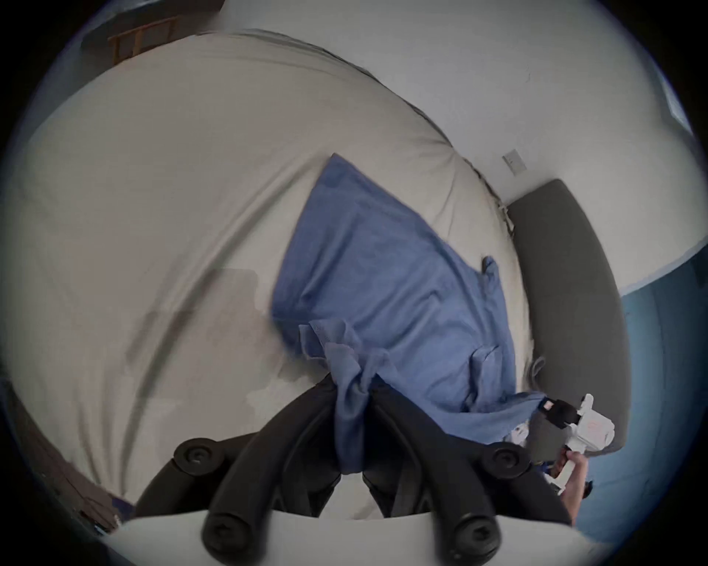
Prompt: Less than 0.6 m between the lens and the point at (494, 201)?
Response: nope

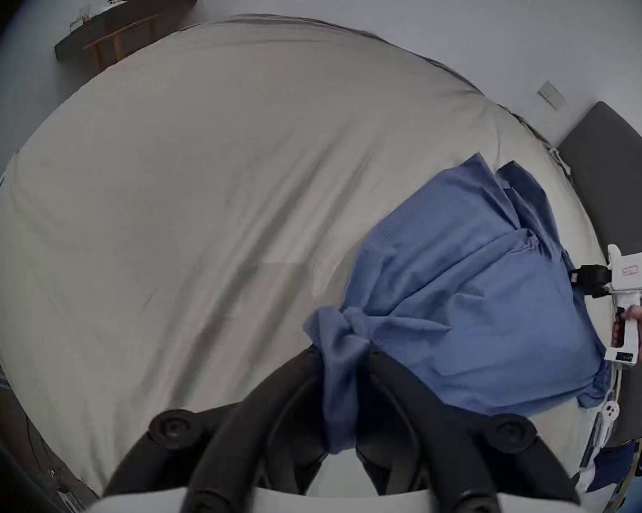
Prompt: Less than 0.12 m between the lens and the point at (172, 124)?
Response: nope

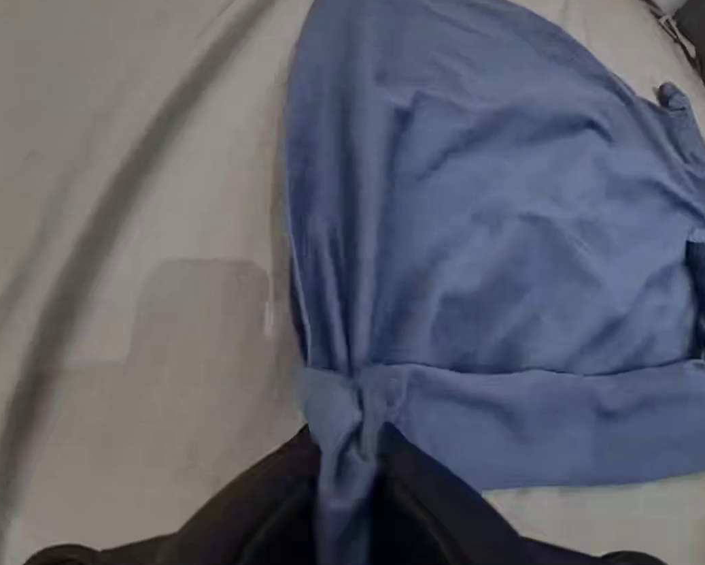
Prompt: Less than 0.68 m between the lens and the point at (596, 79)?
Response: yep

